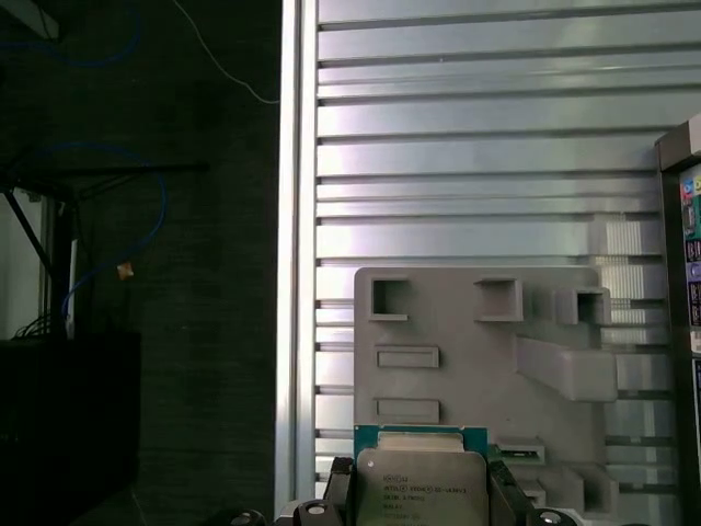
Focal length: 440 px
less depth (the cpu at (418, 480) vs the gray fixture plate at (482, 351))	cpu
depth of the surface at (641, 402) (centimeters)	38.9
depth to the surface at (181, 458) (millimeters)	1329
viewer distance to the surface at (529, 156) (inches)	16.3
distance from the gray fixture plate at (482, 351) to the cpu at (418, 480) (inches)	10.3
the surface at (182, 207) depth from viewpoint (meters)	1.375
